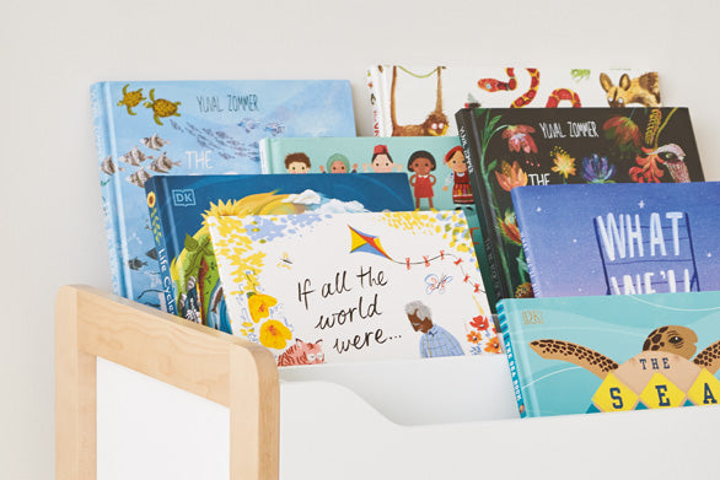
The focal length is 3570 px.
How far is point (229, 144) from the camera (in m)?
3.406
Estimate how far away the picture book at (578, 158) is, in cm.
349.5
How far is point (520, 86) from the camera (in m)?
3.550
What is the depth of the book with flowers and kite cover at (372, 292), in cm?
331.1
